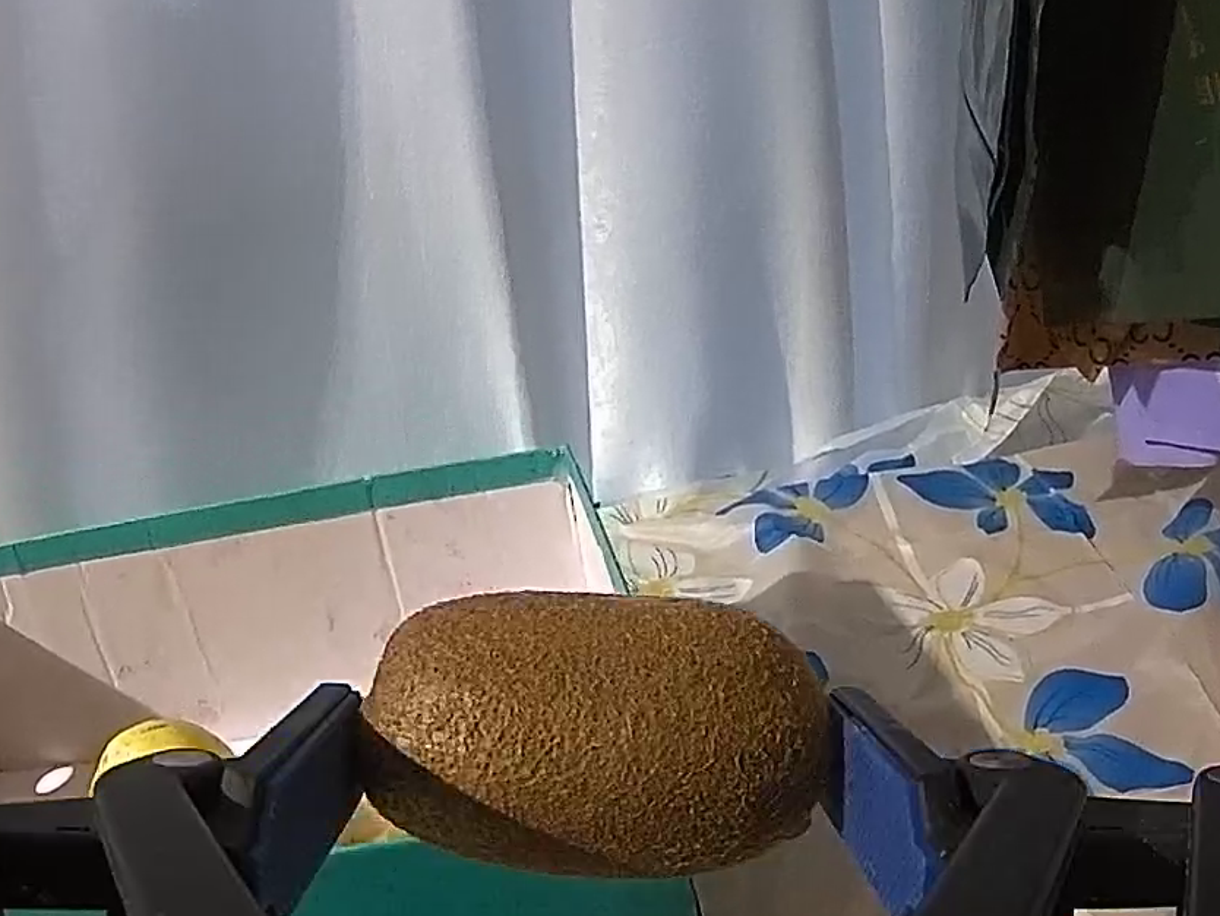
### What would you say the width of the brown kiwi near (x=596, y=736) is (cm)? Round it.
The brown kiwi near (x=596, y=736): about 3 centimetres.

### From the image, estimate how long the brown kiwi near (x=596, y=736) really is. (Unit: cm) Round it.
Approximately 6 centimetres.

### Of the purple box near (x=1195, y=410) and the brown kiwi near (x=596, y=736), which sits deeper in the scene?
That's the purple box.

